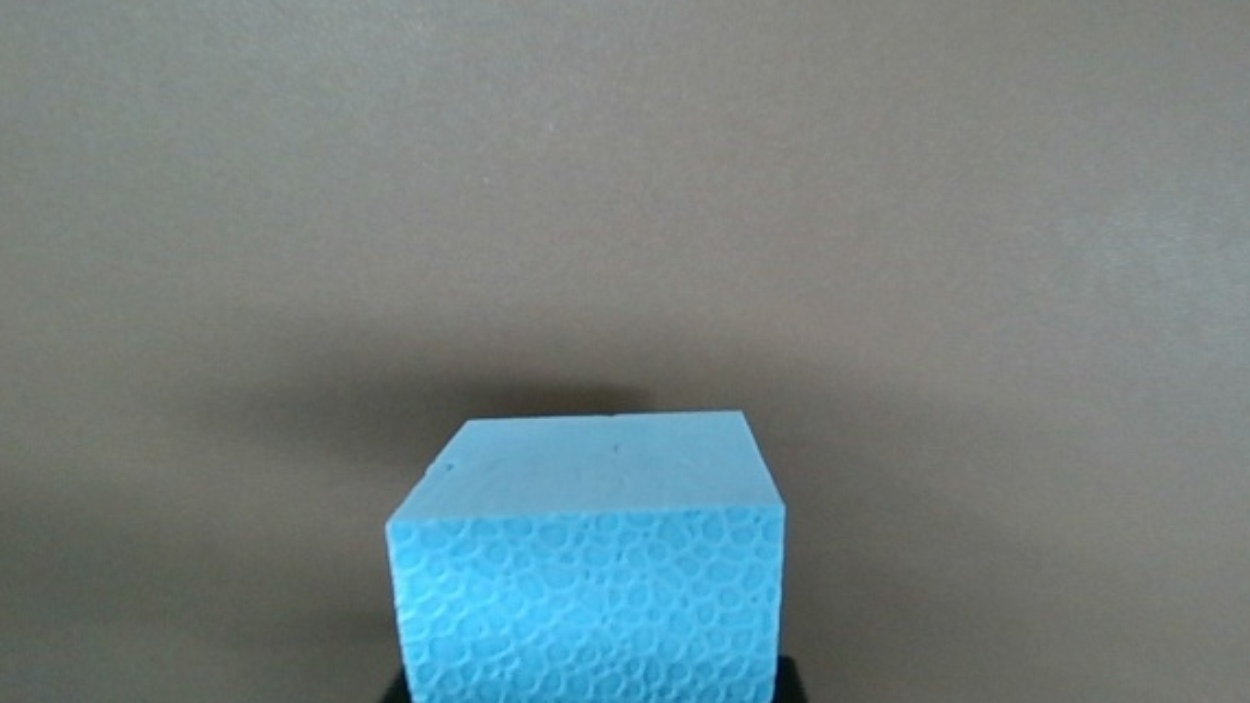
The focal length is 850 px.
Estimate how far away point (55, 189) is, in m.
0.176
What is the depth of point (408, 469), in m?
0.199
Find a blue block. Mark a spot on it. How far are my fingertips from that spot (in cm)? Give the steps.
Where the fingertips would meet: at (601, 696), depth: about 16.4 cm
Blue block: at (587, 563), depth: about 12.5 cm
Forward = object depth - fingertip depth = 12.5 - 16.4 = -3.9 cm
Right of the fingertips: about 0.0 cm
Down from the fingertips: about -3.5 cm
Distance = sqrt(forward^2 + right^2 + down^2) = sqrt((-3.9)^2 + 0.0^2 + (-3.5)^2) = 5.2 cm
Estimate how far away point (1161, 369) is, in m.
0.220
